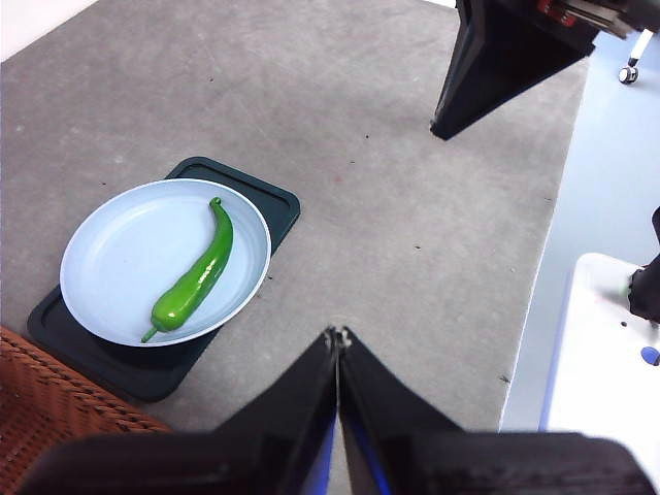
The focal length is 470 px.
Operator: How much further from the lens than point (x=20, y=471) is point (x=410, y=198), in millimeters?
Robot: 198
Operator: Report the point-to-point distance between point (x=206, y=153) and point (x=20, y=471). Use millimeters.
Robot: 383
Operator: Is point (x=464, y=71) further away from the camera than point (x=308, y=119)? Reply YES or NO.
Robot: NO
